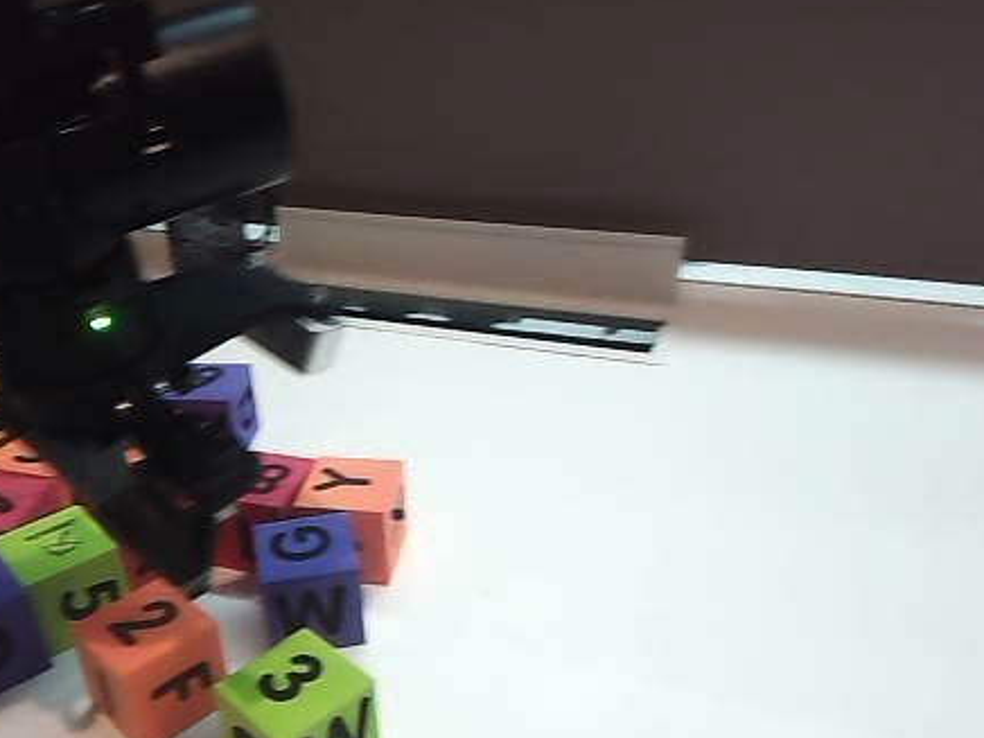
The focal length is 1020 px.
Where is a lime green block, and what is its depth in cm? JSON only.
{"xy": [301, 716], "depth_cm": 42.1}
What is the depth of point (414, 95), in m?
0.866
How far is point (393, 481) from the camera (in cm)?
56.1
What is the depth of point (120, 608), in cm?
48.9
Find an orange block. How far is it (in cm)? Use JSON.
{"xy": [150, 648], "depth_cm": 46.3}
